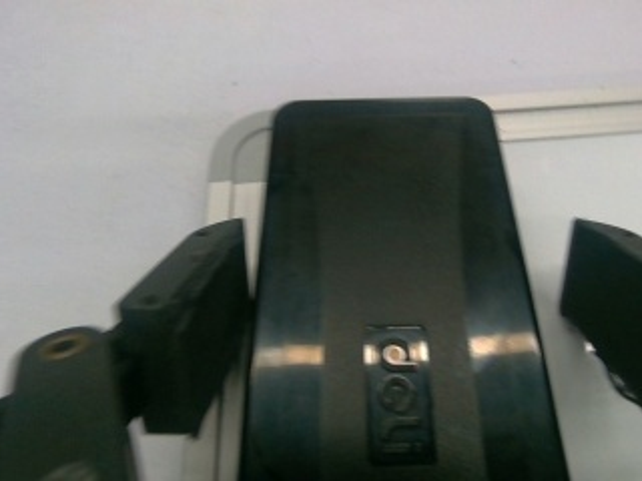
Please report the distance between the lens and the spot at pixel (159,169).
14.2 cm.
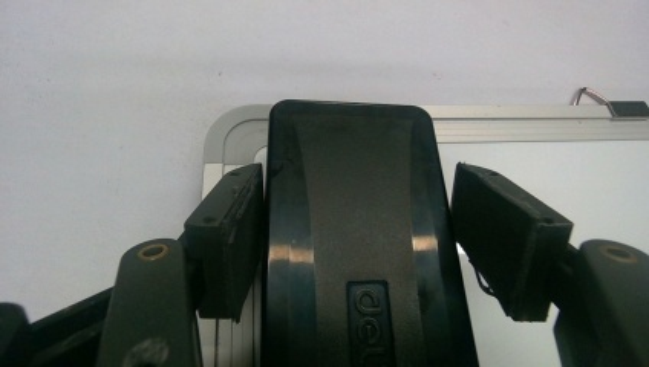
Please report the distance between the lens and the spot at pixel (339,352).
6.3 cm.
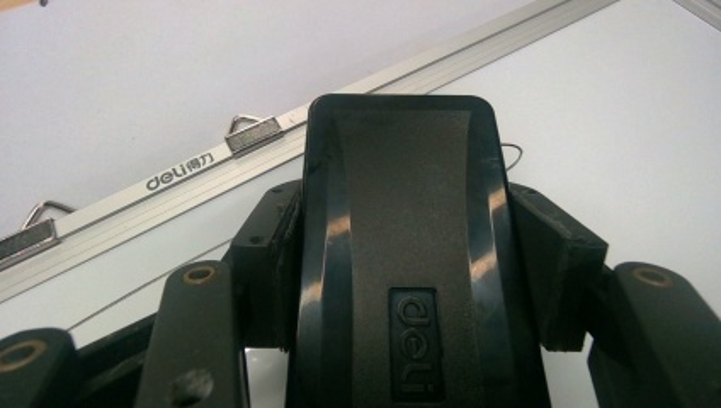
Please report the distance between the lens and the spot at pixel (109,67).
15.5 cm.
